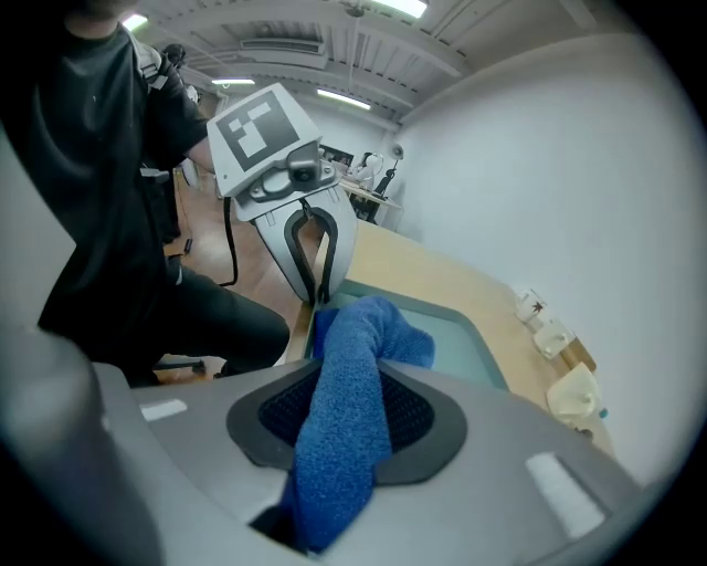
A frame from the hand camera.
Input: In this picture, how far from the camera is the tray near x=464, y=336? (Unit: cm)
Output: In camera coordinates, the tray near x=464, y=336 has a depth of 21.8 centimetres.
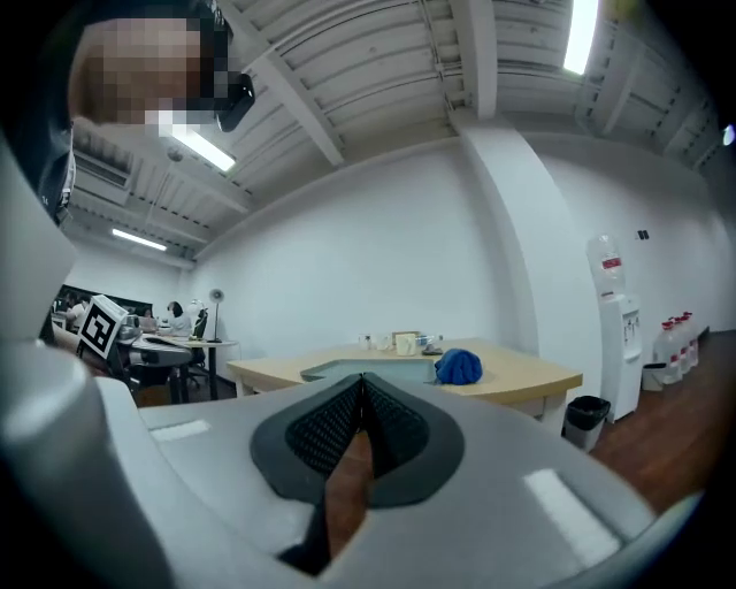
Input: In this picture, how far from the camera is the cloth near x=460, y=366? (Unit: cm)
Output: In camera coordinates, the cloth near x=460, y=366 has a depth of 29.7 centimetres.
